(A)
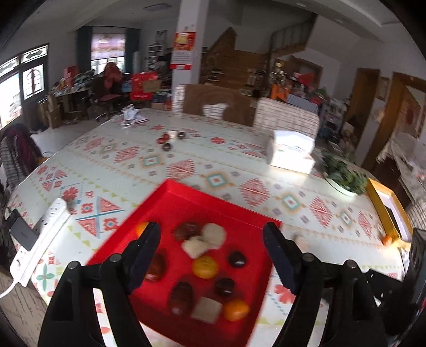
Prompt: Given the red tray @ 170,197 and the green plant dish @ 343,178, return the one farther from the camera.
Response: green plant dish

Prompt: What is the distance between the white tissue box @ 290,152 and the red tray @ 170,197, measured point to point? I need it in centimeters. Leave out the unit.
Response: 33.9

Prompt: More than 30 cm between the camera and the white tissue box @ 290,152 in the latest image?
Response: Yes.

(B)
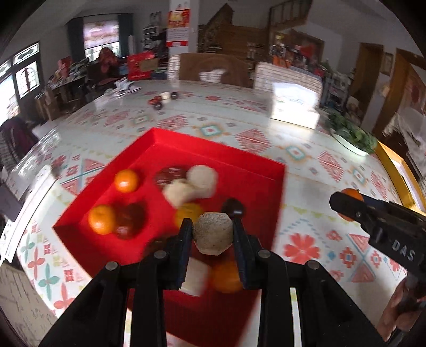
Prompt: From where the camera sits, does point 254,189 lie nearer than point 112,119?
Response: Yes.

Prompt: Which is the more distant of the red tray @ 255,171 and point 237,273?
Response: red tray @ 255,171

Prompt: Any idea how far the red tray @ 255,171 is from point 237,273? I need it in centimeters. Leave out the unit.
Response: 15.5

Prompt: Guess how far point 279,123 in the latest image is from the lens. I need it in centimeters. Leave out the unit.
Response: 37.8

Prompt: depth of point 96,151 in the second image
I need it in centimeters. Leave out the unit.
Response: 26.8

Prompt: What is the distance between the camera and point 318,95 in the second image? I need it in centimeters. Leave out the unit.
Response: 69.8

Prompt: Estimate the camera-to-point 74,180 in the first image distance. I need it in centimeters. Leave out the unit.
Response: 30.7

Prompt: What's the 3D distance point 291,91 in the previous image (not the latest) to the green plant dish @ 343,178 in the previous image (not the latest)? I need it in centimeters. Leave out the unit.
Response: 262.2

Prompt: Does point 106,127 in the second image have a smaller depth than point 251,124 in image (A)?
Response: Yes.

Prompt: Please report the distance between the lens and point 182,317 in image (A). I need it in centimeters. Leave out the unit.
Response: 15.1

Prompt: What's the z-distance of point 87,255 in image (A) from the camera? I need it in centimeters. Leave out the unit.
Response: 18.6

